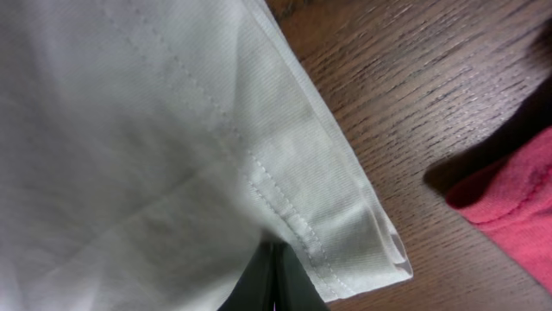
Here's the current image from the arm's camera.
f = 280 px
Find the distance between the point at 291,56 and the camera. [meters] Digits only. 0.07
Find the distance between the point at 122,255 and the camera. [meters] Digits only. 0.10
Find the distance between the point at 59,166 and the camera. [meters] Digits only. 0.08
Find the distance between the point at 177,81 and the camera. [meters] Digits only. 0.07
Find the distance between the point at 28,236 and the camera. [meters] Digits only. 0.09
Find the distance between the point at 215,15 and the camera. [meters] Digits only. 0.06
